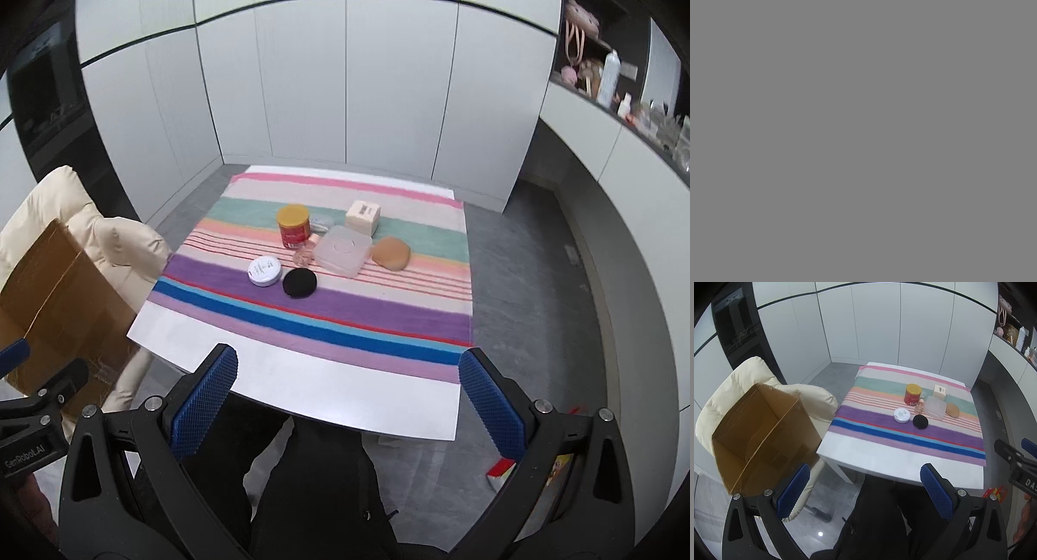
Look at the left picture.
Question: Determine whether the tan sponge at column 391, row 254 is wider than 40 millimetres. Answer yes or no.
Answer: yes

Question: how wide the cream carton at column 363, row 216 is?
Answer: 57 millimetres or so.

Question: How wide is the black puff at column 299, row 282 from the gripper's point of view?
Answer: I'd estimate 55 millimetres.

